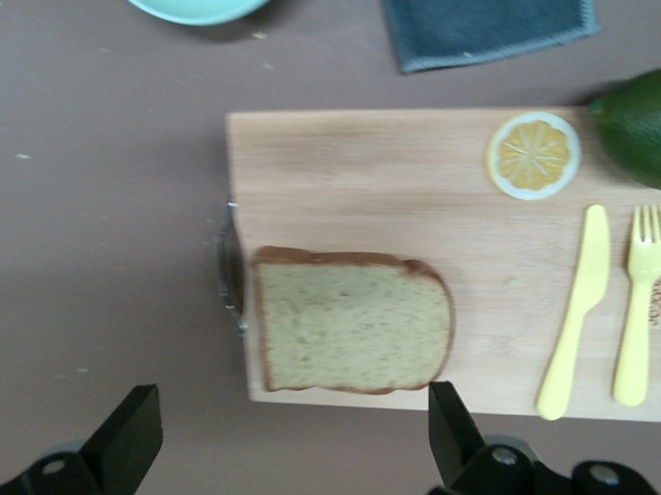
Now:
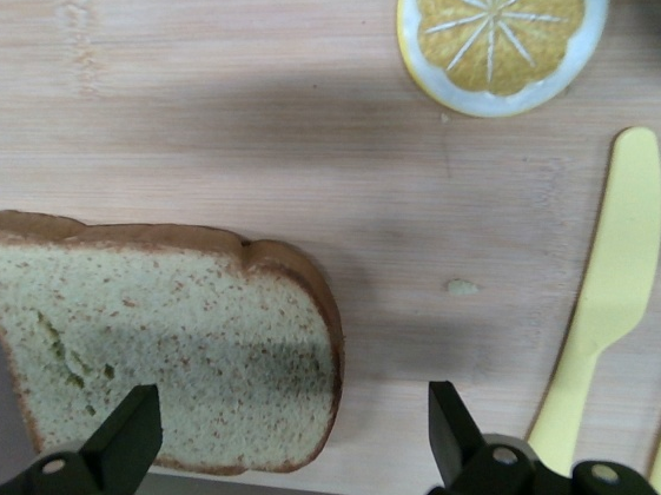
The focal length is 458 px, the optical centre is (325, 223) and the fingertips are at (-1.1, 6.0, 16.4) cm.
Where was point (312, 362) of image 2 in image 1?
[440, 322]
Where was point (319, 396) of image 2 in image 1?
[442, 341]
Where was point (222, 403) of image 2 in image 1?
[387, 349]
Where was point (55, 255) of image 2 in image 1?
[307, 269]
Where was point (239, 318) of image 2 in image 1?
[403, 300]
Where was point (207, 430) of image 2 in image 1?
[376, 366]
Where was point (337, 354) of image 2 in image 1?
[453, 318]
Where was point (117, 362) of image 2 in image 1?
[329, 328]
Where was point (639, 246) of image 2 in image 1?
[600, 259]
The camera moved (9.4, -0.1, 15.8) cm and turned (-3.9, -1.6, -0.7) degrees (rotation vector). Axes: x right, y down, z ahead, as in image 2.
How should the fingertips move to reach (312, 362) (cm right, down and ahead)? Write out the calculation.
Same point in image 1: (440, 322)
Lens distortion: small
Corrected for the turn = (440, 322) rotated by (3.9, 1.6, 0.7) degrees = (451, 292)
Disparity in x = 451 - 312 = 139 px
Pixels from centre = 451 - 325 = 126 px
Depth = (focal length * move right - pixels from centre * move ahead) / disparity = (458 * 9.4 - 126 * 15.8) / 139 = (4305.2 - 1990.8) / 139 = 2314.4 / 139 = 16.7 cm
Right of the camera = (x - centre x) * depth / focal length = (312 - 325) * 16.7 / 458 = -0.5 cm
Down from the camera = (y - centre y) * depth / focal length = (362 - 223) * 16.7 / 458 = 5.1 cm
From the fingertips = (right, down, depth) - fingertips = (-0.5, 5.1, 16.7) - (-1.1, 6.0, 16.4) = (0.6, -0.9, 0.3) cm
If I closed now, would that point be between the fingertips? yes
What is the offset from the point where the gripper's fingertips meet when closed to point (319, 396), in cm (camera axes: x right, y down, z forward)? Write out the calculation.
Same point in image 1: (442, 341)
Lens distortion: small
Corrected for the turn = (442, 341) rotated by (3.9, 1.6, 0.7) degrees = (453, 311)
Disparity in x = 453 - 319 = 134 px
Pixels from centre = 453 - 325 = 128 px
Depth = (focal length * move right - pixels from centre * move ahead) / disparity = (458 * 9.4 - 128 * 15.8) / 134 = (4305.2 - 2022.4) / 134 = 2282.8 / 134 = 17.0 cm
Right of the camera = (x - centre x) * depth / focal length = (319 - 325) * 17.0 / 458 = -0.2 cm
Down from the camera = (y - centre y) * depth / focal length = (396 - 223) * 17.0 / 458 = 6.4 cm
From the fingertips = (right, down, depth) - fingertips = (-0.2, 6.4, 17.0) - (-1.1, 6.0, 16.4) = (0.9, 0.4, 0.6) cm
If I closed now, would that point be between the fingertips? maybe
